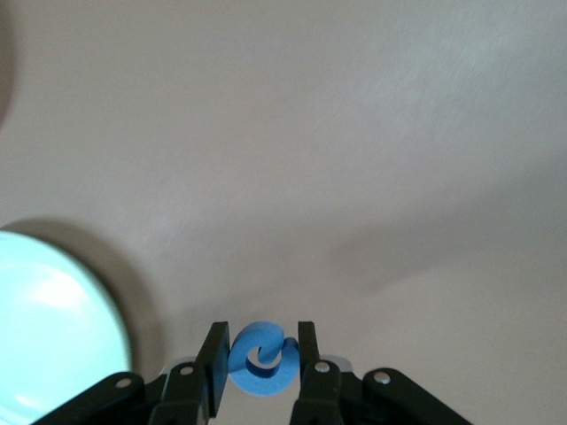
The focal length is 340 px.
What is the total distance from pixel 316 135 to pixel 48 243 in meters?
0.230

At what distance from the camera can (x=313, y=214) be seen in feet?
0.799

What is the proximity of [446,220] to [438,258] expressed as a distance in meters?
0.026

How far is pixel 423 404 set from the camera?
0.314ft

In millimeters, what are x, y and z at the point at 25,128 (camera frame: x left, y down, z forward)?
(205, -67, 267)

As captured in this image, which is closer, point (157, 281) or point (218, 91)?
point (218, 91)

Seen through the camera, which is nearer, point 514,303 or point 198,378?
point 198,378

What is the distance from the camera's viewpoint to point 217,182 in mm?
250

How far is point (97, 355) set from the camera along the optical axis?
0.896 feet

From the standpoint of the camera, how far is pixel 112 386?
0.105 m

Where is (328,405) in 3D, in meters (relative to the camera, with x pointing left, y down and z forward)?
(-0.011, 0.051, 0.090)

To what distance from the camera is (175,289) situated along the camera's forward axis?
0.870ft

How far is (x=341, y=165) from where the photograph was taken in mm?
237

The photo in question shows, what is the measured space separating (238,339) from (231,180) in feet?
0.428

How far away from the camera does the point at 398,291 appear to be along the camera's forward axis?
24.2 cm

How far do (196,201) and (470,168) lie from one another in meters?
0.192

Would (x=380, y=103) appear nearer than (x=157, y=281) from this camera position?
Yes

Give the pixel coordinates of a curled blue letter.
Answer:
(259,361)
